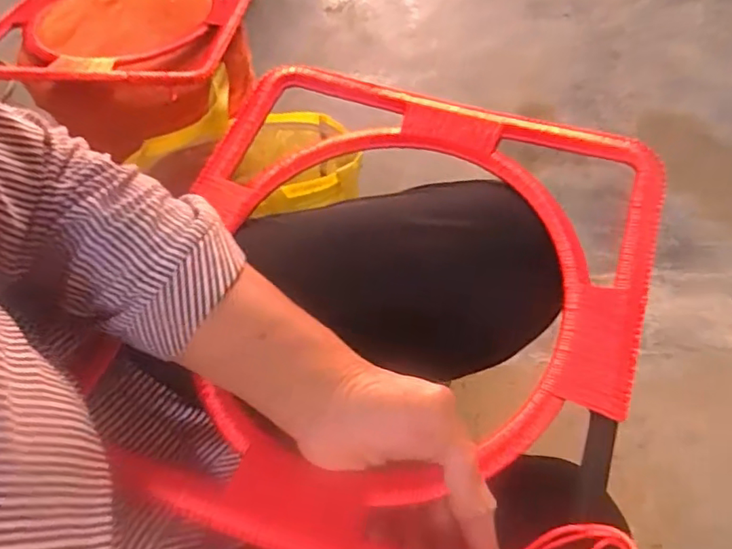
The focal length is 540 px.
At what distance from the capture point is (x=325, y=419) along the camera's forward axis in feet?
1.036

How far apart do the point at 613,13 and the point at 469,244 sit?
3.686 ft

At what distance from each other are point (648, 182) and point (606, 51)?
0.965 meters

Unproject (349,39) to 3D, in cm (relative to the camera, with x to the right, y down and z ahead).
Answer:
(-3.4, -55.3, 126.2)

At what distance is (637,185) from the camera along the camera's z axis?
1.217 feet

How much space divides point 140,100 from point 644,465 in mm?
830

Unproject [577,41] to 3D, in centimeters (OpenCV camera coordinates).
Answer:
(48.8, -53.7, 116.8)

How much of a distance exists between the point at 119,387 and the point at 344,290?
0.515 feet

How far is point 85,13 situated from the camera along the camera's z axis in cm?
82.6

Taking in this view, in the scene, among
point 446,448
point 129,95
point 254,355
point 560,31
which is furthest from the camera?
point 560,31

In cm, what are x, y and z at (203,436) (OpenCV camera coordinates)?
(-10.4, 10.6, 38.4)

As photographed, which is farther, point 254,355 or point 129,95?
point 129,95

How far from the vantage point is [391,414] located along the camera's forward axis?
0.300m

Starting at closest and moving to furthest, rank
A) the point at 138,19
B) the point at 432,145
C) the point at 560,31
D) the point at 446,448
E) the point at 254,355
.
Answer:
the point at 446,448 → the point at 254,355 → the point at 432,145 → the point at 138,19 → the point at 560,31

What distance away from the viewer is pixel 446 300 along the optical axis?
41.6 cm

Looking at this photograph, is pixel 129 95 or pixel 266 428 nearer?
pixel 266 428

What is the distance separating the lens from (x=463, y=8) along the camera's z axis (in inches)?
48.69

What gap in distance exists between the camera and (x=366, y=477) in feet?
1.090

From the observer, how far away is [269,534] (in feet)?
1.066

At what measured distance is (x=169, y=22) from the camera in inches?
32.26

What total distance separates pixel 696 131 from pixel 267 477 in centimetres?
108.0

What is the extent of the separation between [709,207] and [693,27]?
21.80 inches

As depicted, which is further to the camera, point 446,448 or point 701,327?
point 701,327
